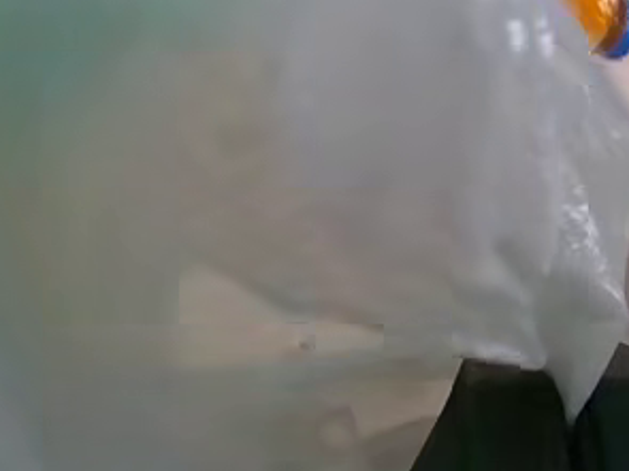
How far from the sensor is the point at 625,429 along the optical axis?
6.6 cm

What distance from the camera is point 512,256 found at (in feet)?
0.255

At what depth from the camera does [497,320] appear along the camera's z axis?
76mm

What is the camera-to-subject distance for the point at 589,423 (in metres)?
0.067

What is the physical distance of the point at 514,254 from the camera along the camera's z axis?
78 mm
